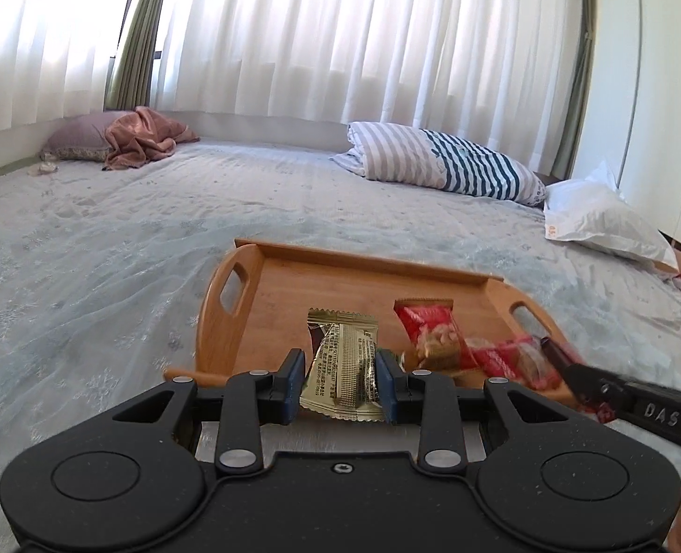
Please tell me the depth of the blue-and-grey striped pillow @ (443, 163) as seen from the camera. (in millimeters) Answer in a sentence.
The range from the camera to the blue-and-grey striped pillow @ (443, 163) is 1229mm.

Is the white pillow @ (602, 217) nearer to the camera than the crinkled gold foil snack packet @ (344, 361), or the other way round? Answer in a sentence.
Looking at the crinkled gold foil snack packet @ (344, 361) and the white pillow @ (602, 217), what sits nearer the lens is the crinkled gold foil snack packet.

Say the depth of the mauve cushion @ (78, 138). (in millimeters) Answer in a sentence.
In camera coordinates, the mauve cushion @ (78, 138) has a depth of 860mm.

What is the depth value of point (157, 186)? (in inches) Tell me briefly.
Looking through the camera, point (157, 186) is about 27.3in away.

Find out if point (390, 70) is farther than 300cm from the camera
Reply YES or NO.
NO

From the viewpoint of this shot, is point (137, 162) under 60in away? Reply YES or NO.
YES

